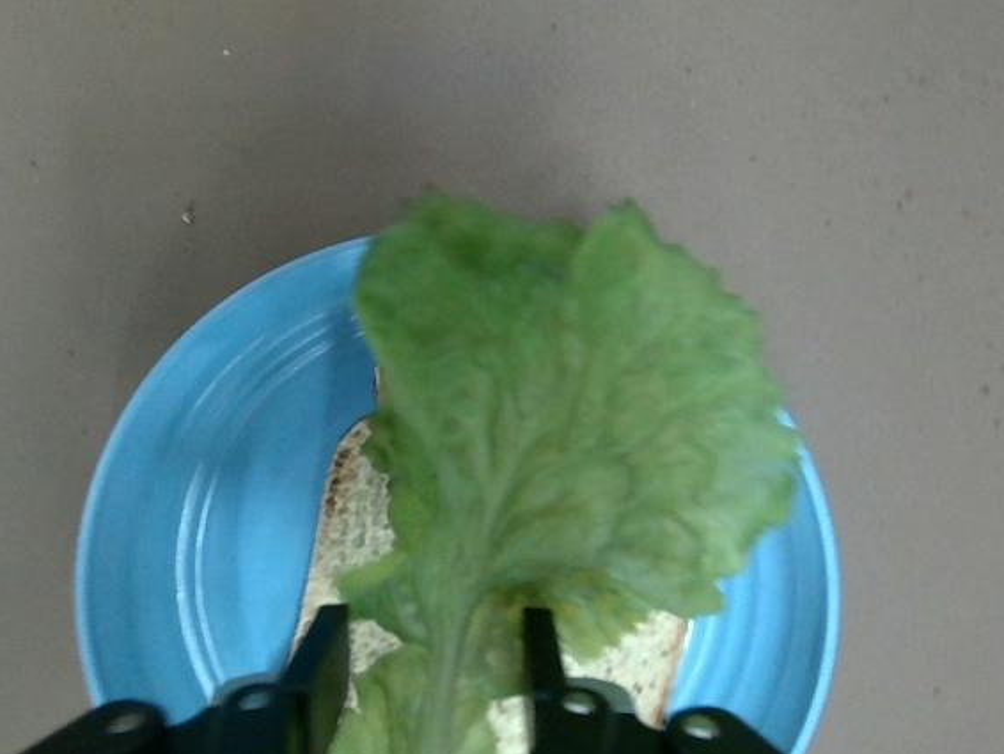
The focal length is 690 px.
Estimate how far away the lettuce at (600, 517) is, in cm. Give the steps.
Actual size ≈ 8.7 cm
Endpoints: (391, 507), (772, 526)
Apparent size = √((772 - 391)² + (526 - 507)²) = 381 px
Distance = focal length × actual size / apparent size = 690 × 8.7 / 381 = 15.8 cm
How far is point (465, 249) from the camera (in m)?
0.161
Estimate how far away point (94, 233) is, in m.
0.192
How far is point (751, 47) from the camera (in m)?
0.184
